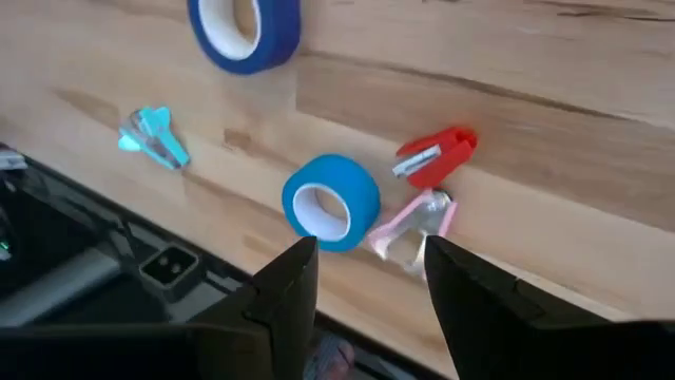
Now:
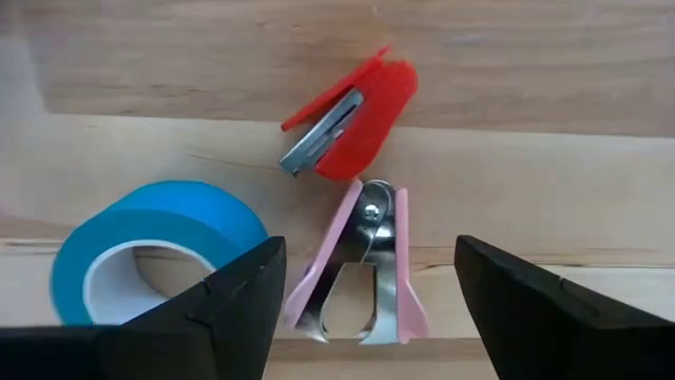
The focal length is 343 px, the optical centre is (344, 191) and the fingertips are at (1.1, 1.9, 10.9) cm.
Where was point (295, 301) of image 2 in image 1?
[378, 233]
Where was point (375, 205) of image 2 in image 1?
[436, 204]
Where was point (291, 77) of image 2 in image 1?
[412, 123]
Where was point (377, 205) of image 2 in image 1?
[437, 204]
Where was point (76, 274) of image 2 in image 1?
[290, 194]
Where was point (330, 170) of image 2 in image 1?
[415, 182]
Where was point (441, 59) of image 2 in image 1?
[503, 136]
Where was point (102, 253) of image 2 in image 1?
[302, 186]
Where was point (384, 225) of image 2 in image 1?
[438, 214]
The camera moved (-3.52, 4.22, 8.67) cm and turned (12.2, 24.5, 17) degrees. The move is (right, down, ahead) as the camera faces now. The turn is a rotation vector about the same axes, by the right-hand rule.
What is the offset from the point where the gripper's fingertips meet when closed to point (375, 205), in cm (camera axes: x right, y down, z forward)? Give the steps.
In image 1: (436, 204)
Lens distortion: small
Without the rotation = (436, 204) rotated by (-12.2, -24.5, -17) degrees = (300, 272)
Parallax in x = 300 - 375 = -75 px
Pixels from centre = 300 - 344 = -44 px
Depth = (focal length * move right - pixels from centre * move ahead) / parallax = (343 * (-3.52) - (-44) * 8.67) / (-75) = (-1207.36 - (-381.48)) / (-75) = -825.88 / (-75) = 11.0 cm
Right of the camera = (x - centre x) * depth / focal length = (375 - 344) * 11.0 / 343 = 1.0 cm
Down from the camera = (y - centre y) * depth / focal length = (205 - 191) * 11.0 / 343 = 0.4 cm
Offset = (right, down, depth) - fingertips = (1.0, 0.4, 11.0) - (1.1, 1.9, 10.9) = (-0.1, -1.5, 0.1) cm
If I closed now, would that point be between the fingertips? maybe
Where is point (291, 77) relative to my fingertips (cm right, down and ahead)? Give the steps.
In image 1: (412, 123)
Lens distortion: small
Without the rotation = (412, 123) rotated by (-12.2, -24.5, -17) degrees = (253, 202)
Parallax in y = 202 - 77 = 125 px
Pixels from centre = 202 - 191 = 11 px
Depth = (focal length * move down - pixels from centre * move ahead) / parallax = (343 * 4.22 - 11 * 8.67) / 125 = (1447.46 - 95.37) / 125 = 1352.09 / 125 = 10.8 cm
Right of the camera = (x - centre x) * depth / focal length = (291 - 344) * 10.8 / 343 = -1.7 cm
Down from the camera = (y - centre y) * depth / focal length = (77 - 191) * 10.8 / 343 = -3.6 cm
Offset = (right, down, depth) - fingertips = (-1.7, -3.6, 10.8) - (1.1, 1.9, 10.9) = (-2.8, -5.5, -0.1) cm
If I closed now, would that point be between the fingertips? no
